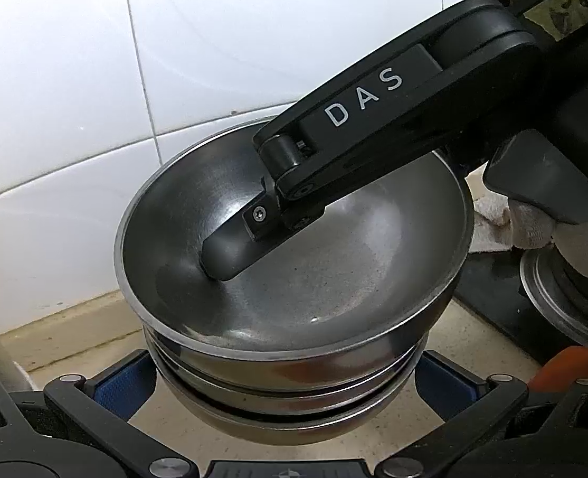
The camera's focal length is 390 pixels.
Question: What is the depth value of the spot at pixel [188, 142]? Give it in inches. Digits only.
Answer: 12.4

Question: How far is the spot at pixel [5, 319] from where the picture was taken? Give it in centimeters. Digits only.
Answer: 28.6

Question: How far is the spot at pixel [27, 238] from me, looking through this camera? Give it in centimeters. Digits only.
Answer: 27.7

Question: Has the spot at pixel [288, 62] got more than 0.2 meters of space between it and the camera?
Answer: yes

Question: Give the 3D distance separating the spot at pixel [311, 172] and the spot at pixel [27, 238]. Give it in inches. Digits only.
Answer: 11.5

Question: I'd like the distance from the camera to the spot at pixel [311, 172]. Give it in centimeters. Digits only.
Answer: 9.7

